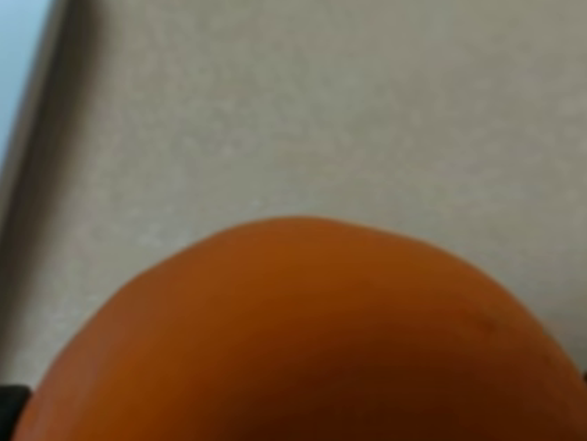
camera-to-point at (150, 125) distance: 154 mm
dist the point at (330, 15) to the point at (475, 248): 51 mm
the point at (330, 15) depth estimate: 151 mm
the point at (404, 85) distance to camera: 155 mm
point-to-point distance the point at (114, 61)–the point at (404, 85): 52 mm
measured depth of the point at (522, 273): 164 mm
